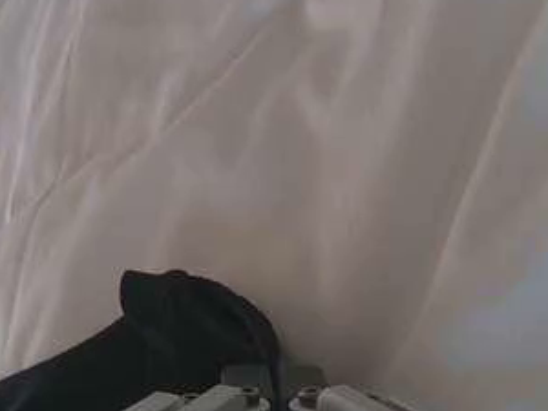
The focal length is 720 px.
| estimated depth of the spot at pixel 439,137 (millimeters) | 211 |
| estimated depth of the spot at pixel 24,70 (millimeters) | 528 |
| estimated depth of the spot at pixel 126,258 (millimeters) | 302 |
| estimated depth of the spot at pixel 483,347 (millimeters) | 176 |
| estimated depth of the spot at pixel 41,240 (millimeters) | 373 |
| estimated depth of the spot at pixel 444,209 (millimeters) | 201 |
